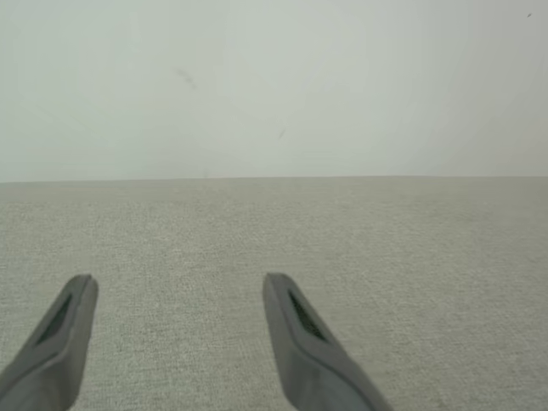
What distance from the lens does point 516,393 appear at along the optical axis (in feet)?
0.828

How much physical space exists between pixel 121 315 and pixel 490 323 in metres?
0.231

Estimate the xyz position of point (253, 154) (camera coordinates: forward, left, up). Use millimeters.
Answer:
(701, 36, 83)

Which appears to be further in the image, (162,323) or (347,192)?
(347,192)

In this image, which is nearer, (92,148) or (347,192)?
(347,192)

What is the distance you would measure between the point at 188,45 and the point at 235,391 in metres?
0.507

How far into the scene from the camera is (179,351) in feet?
0.729

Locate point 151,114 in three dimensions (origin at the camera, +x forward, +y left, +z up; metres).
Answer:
(0.612, 0.182, 0.139)

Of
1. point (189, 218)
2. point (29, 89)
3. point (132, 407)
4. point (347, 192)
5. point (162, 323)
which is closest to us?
point (132, 407)

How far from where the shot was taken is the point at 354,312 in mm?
280

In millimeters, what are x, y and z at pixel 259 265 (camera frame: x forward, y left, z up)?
(303, 11, -42)

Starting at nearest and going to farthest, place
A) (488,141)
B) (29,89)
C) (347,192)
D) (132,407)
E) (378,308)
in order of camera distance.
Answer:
(132,407)
(378,308)
(347,192)
(29,89)
(488,141)

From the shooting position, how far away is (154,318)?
23.8cm

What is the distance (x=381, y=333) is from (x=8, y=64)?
0.561 m

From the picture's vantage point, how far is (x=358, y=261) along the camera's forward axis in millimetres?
331

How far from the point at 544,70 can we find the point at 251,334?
2.596 feet

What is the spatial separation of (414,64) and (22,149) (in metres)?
0.620

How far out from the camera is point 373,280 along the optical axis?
1.024ft

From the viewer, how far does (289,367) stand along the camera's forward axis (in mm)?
83

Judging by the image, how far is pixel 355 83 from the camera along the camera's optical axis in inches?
27.79

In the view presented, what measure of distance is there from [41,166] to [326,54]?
0.466m

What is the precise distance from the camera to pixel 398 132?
776 mm
